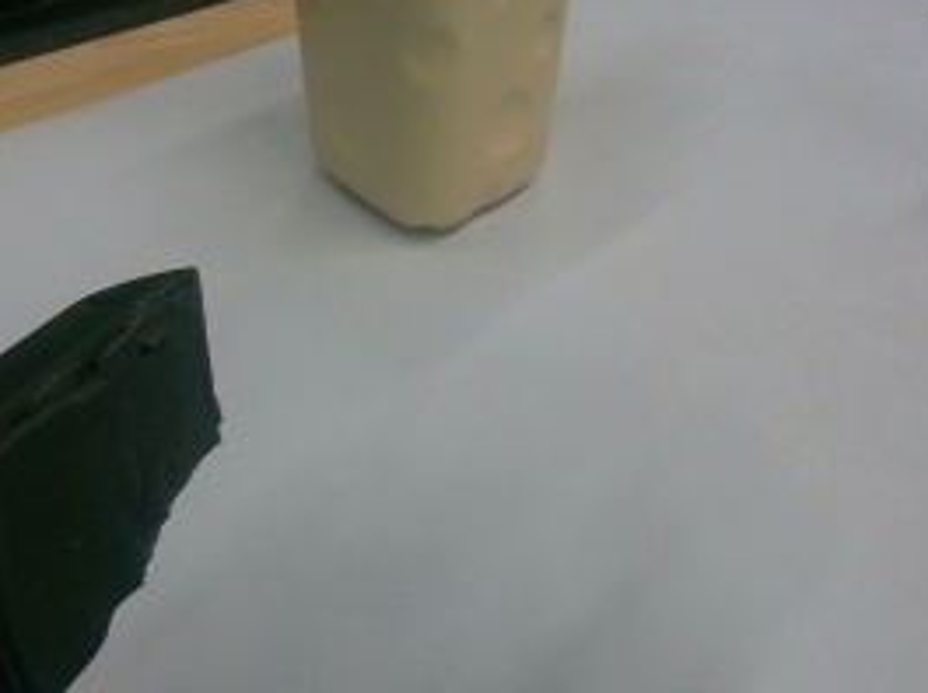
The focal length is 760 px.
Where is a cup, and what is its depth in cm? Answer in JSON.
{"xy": [432, 64], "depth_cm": 25.6}
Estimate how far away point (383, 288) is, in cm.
29.4
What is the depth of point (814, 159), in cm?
38.9
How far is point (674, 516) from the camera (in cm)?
23.5
